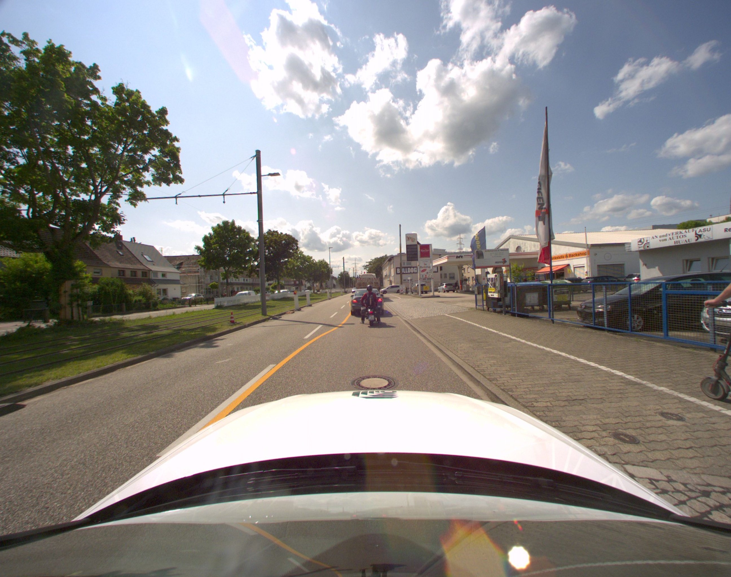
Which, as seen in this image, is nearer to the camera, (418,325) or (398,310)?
(418,325)

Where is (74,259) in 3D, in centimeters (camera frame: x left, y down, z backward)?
(1619, -147, -1495)

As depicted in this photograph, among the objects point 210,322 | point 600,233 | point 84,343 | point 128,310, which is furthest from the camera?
point 600,233

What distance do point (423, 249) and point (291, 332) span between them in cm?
2456

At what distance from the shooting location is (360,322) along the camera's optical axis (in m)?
11.8

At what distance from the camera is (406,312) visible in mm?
15919

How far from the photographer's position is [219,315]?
2015 centimetres

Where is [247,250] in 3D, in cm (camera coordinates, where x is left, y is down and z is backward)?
(1379, -397, -3053)

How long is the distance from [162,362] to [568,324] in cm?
1148

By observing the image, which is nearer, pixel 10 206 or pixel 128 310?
pixel 10 206

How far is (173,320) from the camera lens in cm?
1749

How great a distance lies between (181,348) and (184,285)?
5538cm

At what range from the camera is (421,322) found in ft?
35.9

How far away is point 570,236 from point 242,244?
41058mm

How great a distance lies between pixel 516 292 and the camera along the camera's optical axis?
10.8 meters

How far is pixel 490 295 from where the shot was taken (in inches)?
486

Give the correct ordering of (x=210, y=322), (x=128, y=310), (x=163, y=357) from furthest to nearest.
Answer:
(x=128, y=310) > (x=210, y=322) > (x=163, y=357)

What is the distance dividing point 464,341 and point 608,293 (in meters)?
3.60

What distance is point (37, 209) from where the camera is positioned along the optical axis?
50.2 feet

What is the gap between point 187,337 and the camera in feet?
31.2

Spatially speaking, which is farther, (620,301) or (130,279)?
(130,279)

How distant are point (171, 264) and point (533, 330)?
211 feet

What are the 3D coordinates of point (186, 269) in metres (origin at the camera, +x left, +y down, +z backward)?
(36.29, -3.41, -53.98)
